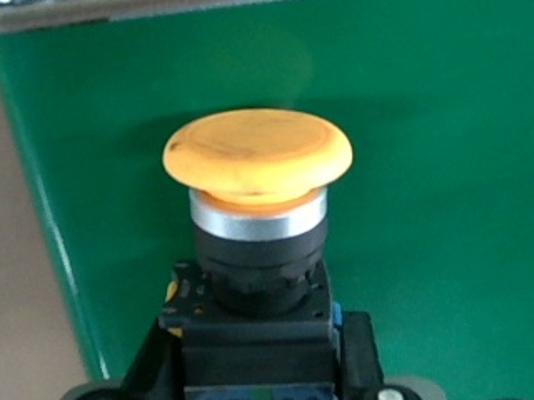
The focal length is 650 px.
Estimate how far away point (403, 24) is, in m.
0.156
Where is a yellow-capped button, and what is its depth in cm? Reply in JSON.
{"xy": [252, 157], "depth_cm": 12.7}
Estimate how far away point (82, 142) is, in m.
0.156
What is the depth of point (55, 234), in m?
0.167
